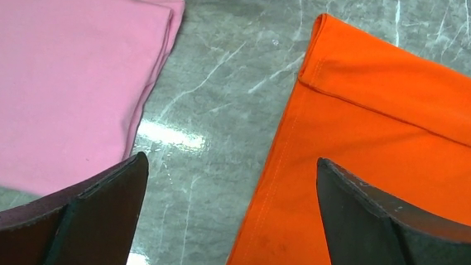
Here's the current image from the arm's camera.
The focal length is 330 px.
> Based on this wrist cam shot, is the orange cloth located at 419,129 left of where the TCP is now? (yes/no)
No.
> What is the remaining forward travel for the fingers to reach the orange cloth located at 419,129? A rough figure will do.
Around 15 cm.
